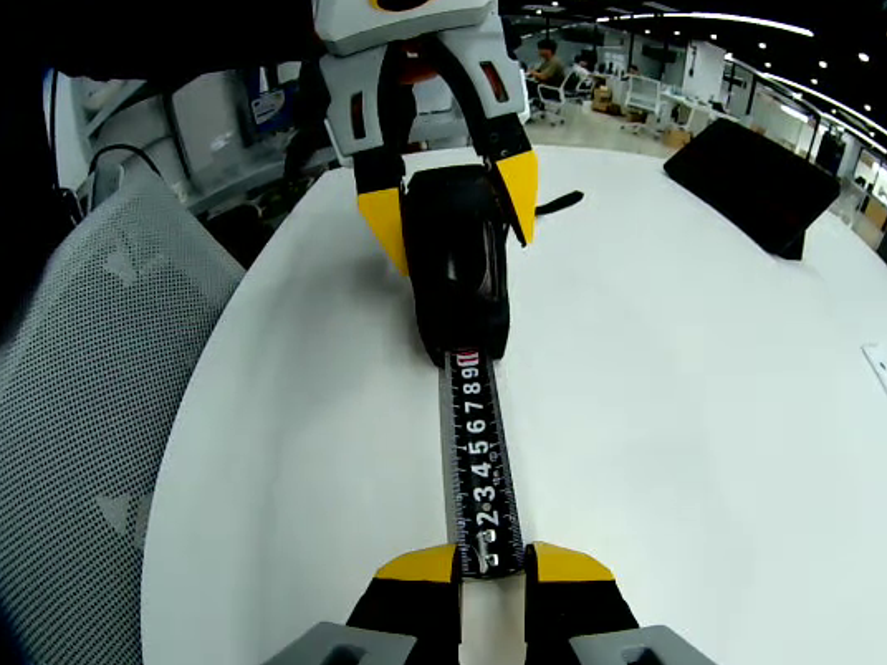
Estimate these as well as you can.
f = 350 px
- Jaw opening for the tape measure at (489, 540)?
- My estimate is 0.024 m.
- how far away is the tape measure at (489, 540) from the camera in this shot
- Its depth is about 0.115 m.
